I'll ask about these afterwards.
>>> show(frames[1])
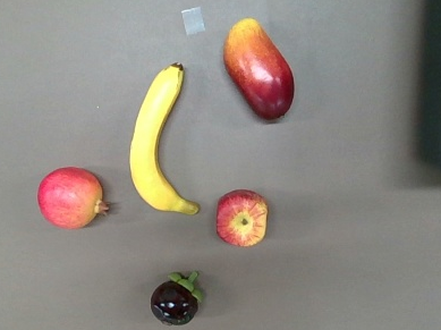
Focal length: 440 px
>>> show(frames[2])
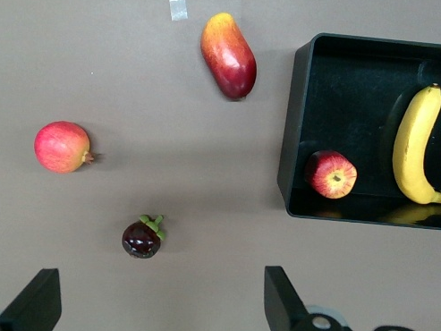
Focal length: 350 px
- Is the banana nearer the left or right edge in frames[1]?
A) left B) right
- A
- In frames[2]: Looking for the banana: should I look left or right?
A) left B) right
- B
